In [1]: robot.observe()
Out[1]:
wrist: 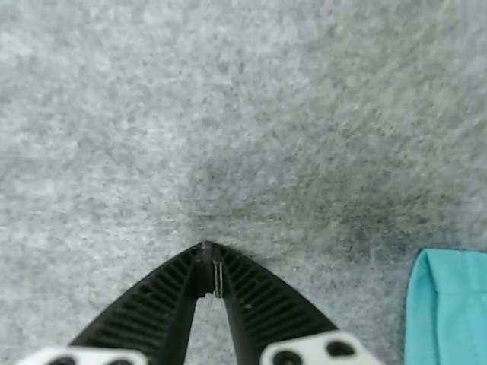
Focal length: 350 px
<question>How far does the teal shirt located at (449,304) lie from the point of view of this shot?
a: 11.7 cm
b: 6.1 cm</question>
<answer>a</answer>
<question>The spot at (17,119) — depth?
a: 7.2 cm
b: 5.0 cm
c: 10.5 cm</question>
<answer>c</answer>
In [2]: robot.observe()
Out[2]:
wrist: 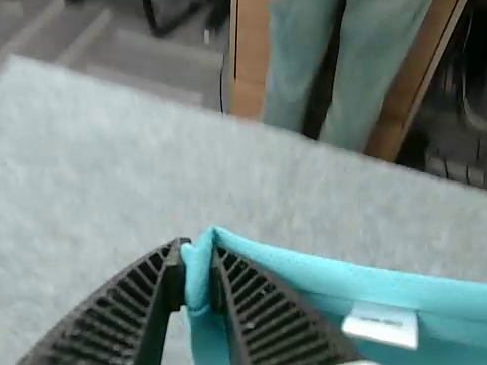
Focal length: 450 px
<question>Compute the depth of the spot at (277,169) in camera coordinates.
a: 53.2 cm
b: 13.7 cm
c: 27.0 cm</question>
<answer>a</answer>
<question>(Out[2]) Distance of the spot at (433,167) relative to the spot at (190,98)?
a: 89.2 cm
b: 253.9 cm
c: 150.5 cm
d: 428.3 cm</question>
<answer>a</answer>
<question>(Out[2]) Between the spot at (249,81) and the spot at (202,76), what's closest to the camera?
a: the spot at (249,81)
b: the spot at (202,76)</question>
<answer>a</answer>
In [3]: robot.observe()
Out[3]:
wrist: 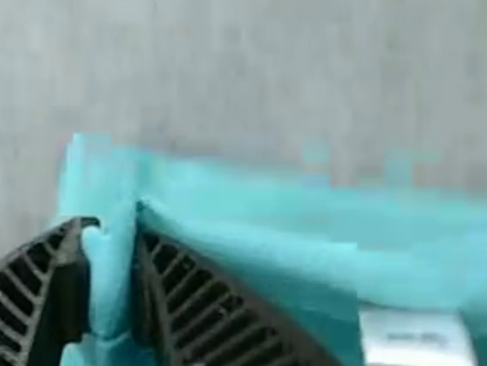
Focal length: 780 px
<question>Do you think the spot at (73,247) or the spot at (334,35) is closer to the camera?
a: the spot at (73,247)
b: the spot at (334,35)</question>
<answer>a</answer>
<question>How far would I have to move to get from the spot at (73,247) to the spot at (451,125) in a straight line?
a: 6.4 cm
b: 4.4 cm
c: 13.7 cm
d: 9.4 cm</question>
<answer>c</answer>
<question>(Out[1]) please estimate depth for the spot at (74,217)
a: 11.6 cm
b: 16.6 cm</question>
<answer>a</answer>
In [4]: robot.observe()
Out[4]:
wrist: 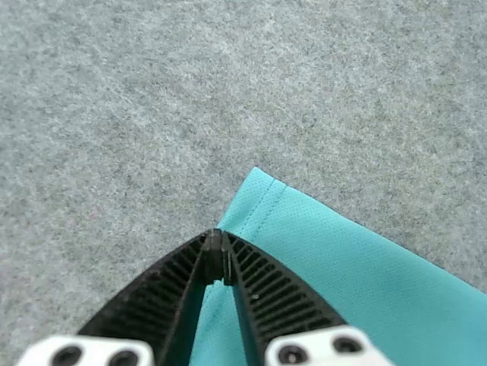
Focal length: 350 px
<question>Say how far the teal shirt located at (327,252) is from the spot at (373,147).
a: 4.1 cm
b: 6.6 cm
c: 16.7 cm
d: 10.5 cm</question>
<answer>b</answer>
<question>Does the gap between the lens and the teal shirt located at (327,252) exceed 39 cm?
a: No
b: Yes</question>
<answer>a</answer>
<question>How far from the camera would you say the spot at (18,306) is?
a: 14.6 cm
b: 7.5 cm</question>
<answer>a</answer>
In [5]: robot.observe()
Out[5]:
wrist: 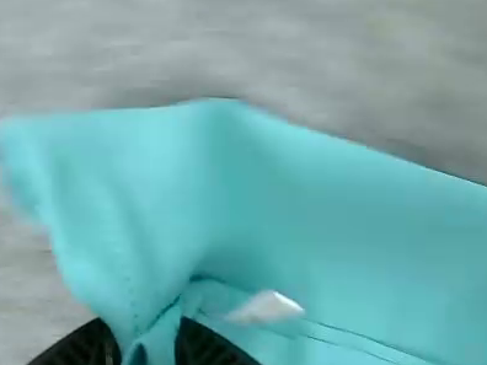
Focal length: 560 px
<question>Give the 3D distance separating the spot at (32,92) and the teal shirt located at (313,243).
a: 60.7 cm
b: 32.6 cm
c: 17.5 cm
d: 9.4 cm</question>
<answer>d</answer>
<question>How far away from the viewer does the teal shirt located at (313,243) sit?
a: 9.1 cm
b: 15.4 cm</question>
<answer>b</answer>
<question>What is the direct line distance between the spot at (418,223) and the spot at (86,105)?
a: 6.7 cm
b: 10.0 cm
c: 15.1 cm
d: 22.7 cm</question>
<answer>b</answer>
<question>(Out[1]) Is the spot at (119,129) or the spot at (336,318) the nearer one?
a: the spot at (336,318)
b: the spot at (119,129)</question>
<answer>b</answer>
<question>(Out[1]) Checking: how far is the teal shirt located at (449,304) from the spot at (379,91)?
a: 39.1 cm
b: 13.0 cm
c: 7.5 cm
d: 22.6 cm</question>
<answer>c</answer>
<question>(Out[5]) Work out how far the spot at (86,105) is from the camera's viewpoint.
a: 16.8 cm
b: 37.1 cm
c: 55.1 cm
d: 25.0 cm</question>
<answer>a</answer>
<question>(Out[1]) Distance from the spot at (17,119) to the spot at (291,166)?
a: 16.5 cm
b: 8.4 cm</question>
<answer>b</answer>
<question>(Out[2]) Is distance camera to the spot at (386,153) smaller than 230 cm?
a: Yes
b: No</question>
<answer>a</answer>
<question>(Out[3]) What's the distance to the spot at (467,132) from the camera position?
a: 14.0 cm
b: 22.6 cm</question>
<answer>b</answer>
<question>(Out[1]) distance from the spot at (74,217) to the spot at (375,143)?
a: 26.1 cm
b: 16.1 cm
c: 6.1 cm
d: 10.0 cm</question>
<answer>d</answer>
